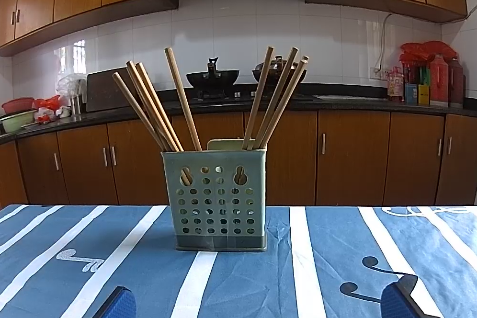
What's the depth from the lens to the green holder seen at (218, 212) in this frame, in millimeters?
Estimated at 388 mm.
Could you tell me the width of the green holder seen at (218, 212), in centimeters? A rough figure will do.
13 cm wide.
